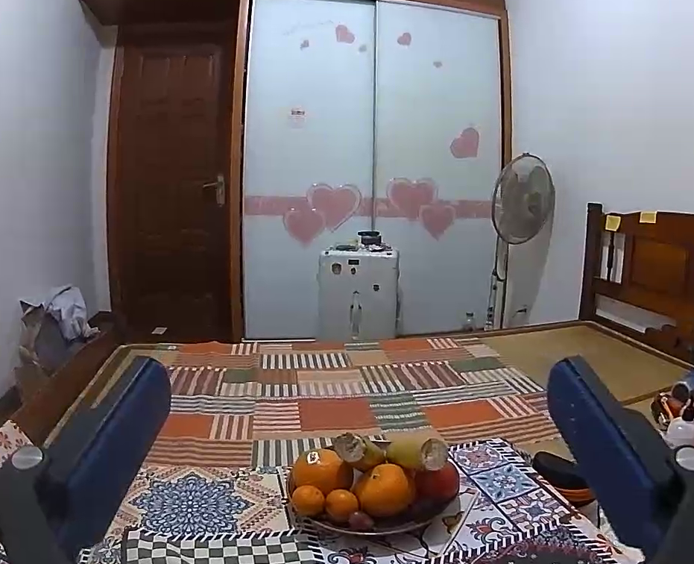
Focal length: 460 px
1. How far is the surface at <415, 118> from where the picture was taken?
About 93.1 in from the camera.
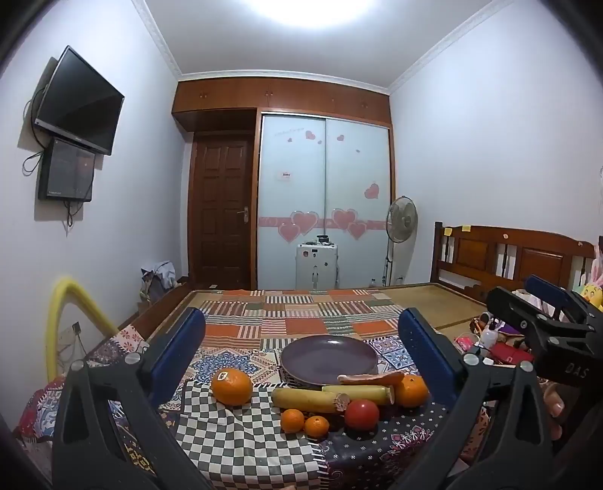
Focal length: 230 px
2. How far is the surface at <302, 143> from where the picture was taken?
About 90.3 in from the camera.
